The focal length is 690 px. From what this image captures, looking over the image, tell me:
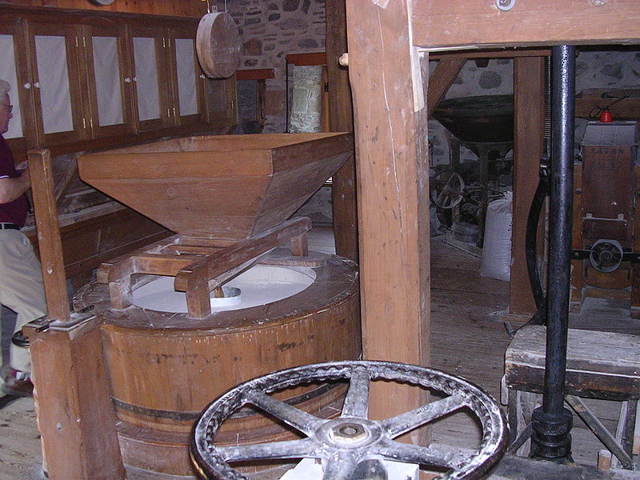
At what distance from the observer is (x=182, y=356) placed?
10.2 feet

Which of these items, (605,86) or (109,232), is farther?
(605,86)

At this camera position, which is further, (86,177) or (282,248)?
(282,248)

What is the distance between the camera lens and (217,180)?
3.21m

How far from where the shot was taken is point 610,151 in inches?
185

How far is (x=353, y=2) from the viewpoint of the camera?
221cm

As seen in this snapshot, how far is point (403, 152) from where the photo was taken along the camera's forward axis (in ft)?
7.38

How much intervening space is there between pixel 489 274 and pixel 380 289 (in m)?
3.68

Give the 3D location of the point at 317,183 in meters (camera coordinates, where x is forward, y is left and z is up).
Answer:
(3.94, 0.02, 0.32)

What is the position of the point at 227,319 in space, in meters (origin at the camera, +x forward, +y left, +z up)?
(3.21, 0.43, -0.37)

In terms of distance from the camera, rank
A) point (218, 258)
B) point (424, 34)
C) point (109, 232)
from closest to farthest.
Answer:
point (424, 34) → point (218, 258) → point (109, 232)

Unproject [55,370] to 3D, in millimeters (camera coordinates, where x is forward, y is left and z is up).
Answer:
(2822, 1088, -535)

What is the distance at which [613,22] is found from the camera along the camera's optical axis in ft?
6.17

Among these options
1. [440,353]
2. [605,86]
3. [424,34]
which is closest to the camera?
[424,34]

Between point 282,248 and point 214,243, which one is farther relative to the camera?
point 282,248

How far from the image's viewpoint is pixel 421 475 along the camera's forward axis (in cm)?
244

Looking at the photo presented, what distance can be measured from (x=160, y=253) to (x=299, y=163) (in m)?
0.87

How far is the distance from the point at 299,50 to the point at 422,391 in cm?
635

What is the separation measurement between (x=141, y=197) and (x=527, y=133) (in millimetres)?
2557

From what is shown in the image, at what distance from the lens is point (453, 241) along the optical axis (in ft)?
23.0

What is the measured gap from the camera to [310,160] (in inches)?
136

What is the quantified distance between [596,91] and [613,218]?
8.36ft

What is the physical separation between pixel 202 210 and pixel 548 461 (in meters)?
2.01
